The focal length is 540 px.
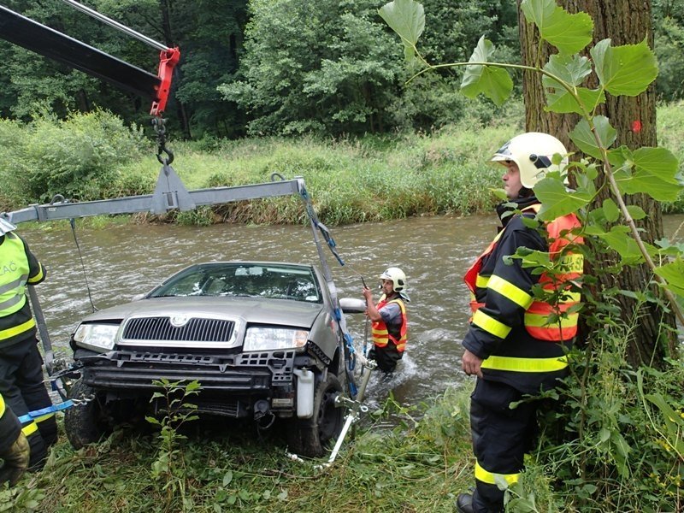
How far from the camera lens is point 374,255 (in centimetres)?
1212

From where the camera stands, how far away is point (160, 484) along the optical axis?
3.32 meters

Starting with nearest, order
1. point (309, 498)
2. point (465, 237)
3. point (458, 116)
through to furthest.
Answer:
point (309, 498)
point (465, 237)
point (458, 116)

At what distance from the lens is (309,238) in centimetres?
1444

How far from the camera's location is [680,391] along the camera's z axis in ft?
9.10

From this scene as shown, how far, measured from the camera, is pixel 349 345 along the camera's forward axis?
4840 mm

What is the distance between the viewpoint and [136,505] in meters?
3.23

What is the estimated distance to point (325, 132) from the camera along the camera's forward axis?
27609 millimetres

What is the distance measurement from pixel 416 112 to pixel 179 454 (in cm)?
2463

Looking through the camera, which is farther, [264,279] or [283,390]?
[264,279]

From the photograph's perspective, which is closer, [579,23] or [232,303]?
[579,23]

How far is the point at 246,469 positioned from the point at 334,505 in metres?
0.73

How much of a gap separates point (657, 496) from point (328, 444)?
7.13ft

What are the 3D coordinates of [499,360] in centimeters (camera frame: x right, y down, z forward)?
(76, 50, 261)

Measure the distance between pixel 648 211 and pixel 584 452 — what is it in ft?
4.66

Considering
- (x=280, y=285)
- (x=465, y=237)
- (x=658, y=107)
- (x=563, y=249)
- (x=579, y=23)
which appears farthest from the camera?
(x=658, y=107)

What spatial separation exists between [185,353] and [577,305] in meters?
2.34

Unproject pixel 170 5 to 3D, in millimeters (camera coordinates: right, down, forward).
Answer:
(-12926, -18922, 40750)

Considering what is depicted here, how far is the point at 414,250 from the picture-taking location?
12180 millimetres

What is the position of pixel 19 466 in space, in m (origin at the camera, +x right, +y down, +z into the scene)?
(-1.58, 1.03, 2.65)

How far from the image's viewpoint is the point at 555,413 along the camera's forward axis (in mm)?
2629

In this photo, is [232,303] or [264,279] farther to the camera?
[264,279]

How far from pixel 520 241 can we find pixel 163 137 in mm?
2742
